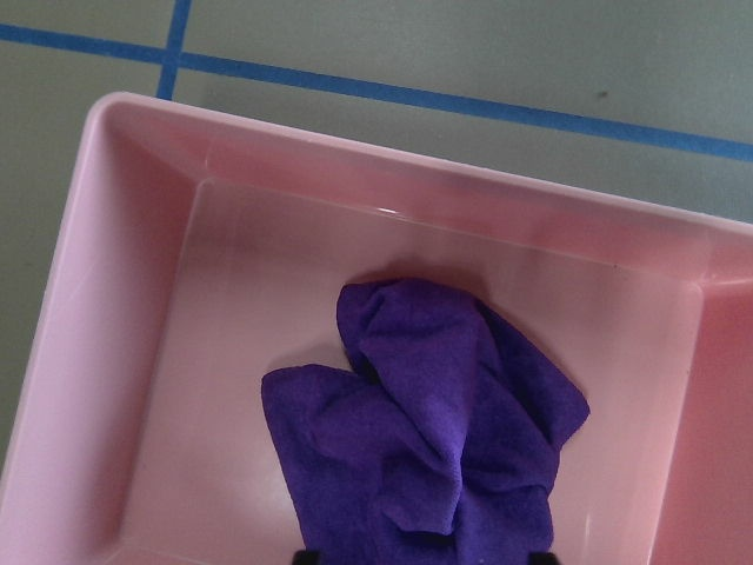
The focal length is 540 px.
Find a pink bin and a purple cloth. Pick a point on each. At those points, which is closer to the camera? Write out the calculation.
Pink bin: pixel (152, 294), depth ≈ 30.5 cm
Purple cloth: pixel (435, 449), depth ≈ 26.4 cm
Compare the depths: 26.4 < 30.5
Closer to the camera: purple cloth
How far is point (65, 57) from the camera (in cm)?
34.0
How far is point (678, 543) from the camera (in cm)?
29.6
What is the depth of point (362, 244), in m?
0.32
